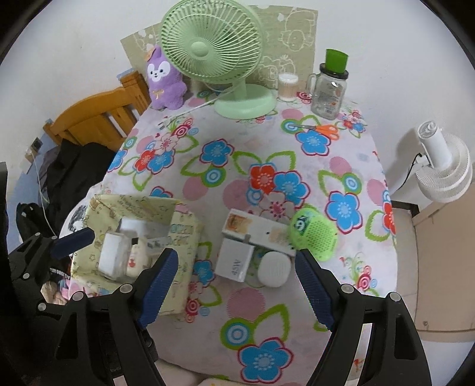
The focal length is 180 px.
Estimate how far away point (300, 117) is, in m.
0.415
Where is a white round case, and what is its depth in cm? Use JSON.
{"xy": [274, 268], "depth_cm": 25.6}
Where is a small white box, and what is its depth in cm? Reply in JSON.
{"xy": [233, 262], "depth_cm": 25.4}
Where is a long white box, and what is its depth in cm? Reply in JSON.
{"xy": [252, 228], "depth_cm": 28.4}
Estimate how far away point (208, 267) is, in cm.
28.4
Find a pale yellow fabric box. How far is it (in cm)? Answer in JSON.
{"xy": [181, 232], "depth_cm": 23.2}
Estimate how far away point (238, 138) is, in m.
0.403
